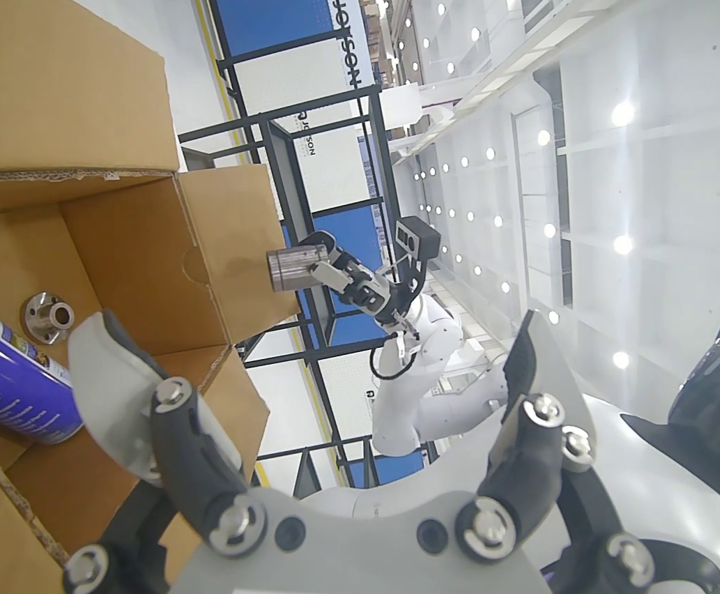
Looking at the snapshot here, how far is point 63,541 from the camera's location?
0.20 meters

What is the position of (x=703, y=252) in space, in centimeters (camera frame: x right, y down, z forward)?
(414.7, -54.5, 375.6)

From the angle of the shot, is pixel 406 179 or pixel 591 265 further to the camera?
pixel 406 179

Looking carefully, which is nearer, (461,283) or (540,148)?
(540,148)

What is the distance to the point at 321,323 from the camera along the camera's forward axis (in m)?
1.19

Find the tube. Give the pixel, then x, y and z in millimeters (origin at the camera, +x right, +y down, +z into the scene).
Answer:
(290, 269), at (-94, -37, 457)

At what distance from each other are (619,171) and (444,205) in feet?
11.54

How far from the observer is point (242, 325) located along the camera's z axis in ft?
1.52

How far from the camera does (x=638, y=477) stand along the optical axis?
0.35 meters

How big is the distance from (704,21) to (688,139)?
125.9 cm

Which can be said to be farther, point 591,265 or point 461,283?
point 461,283

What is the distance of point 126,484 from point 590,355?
22.005 ft

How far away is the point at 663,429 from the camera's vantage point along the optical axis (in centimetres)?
42.3

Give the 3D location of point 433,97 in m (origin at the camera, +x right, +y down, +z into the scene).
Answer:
(1.351, -3.673, 6.082)

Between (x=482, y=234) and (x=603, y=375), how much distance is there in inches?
135.77

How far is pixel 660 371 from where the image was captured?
4.40m

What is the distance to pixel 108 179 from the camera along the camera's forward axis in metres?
0.29

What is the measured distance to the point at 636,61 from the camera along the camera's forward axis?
3.97 meters
